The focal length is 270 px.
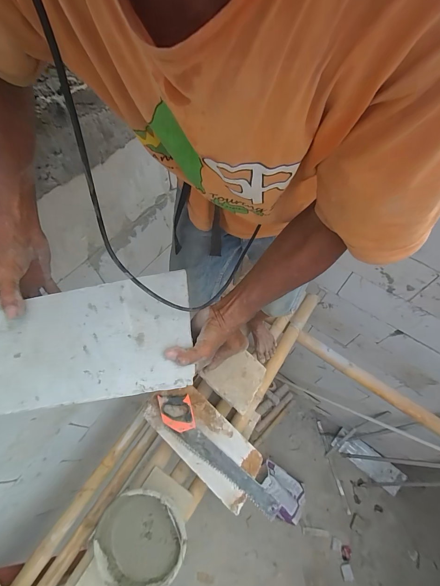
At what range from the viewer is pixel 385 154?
0.204 meters

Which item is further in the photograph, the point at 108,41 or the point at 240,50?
the point at 108,41

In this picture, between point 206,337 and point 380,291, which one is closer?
point 206,337

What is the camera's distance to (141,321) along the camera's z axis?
1.304 feet

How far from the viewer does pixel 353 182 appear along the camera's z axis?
0.239 meters

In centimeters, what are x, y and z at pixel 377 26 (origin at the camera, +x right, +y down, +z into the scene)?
(8.3, -14.0, 14.4)

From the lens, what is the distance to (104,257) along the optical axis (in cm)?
74.8

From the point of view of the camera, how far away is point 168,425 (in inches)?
38.49

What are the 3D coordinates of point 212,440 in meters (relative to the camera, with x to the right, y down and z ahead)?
(-0.027, 0.548, 0.983)

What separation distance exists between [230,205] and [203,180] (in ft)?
0.164

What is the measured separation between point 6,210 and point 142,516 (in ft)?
3.226

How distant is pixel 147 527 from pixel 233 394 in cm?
49.6

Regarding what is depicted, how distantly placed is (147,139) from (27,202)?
7.73 inches

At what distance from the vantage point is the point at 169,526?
2.806 ft

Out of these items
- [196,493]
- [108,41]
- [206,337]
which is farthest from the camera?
[196,493]

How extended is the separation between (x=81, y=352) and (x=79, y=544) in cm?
110.0

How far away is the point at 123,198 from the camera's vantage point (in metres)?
0.691

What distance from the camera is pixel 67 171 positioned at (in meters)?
0.540

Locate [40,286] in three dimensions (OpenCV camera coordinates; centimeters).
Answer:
(-27.9, -1.0, 42.5)

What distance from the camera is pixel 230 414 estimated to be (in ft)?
3.575

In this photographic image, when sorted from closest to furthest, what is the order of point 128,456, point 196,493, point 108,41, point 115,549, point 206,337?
1. point 108,41
2. point 206,337
3. point 115,549
4. point 196,493
5. point 128,456

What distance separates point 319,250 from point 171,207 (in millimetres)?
651

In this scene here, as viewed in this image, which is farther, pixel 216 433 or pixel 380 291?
pixel 380 291
